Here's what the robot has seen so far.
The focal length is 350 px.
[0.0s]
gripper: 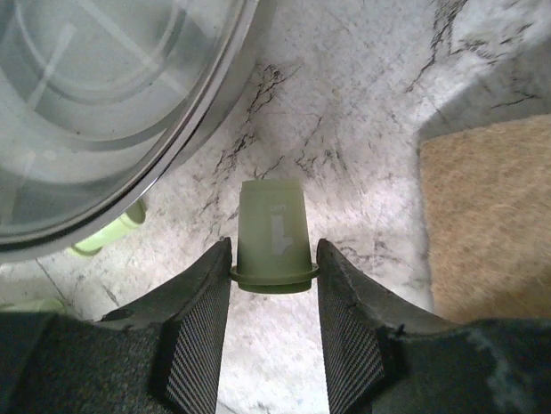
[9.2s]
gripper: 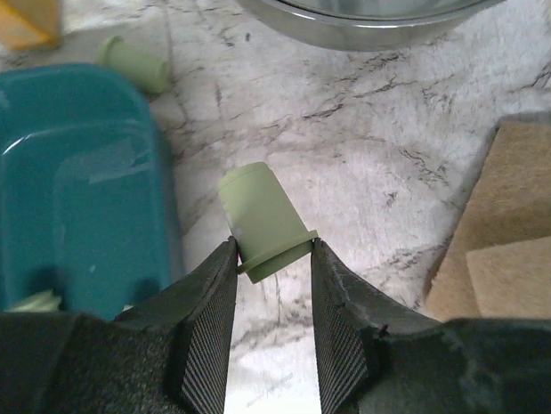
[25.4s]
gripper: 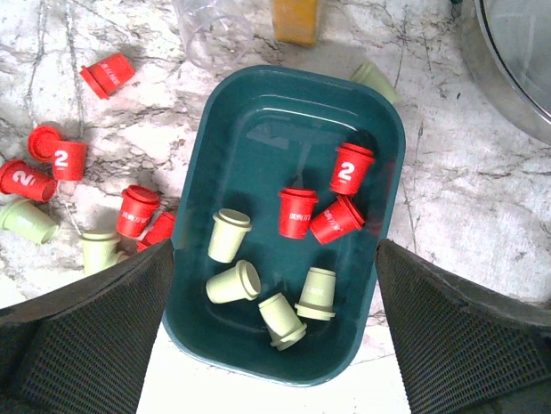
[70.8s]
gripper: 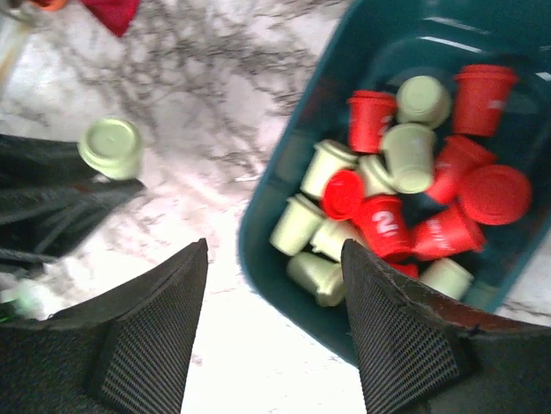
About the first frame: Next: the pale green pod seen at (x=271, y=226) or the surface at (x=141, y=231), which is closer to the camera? pale green pod seen at (x=271, y=226)
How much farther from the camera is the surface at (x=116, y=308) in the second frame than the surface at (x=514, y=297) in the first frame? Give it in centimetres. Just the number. 12.2
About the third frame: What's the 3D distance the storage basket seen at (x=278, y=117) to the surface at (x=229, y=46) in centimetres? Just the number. 9.0
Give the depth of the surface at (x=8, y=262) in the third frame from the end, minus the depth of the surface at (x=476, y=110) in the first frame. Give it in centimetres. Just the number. 10.7
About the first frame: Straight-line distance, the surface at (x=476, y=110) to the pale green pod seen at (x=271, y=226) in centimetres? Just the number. 10.8
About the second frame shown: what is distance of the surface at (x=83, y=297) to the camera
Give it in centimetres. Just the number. 25.9
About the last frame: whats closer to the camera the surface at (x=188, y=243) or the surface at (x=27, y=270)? surface at (x=27, y=270)
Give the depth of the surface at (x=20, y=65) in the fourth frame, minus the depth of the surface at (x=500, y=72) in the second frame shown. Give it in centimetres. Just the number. 24.1
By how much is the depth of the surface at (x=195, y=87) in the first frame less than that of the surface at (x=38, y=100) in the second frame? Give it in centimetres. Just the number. 12.4
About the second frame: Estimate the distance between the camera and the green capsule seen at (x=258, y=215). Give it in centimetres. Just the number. 13.5
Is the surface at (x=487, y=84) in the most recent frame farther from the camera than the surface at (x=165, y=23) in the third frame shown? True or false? false
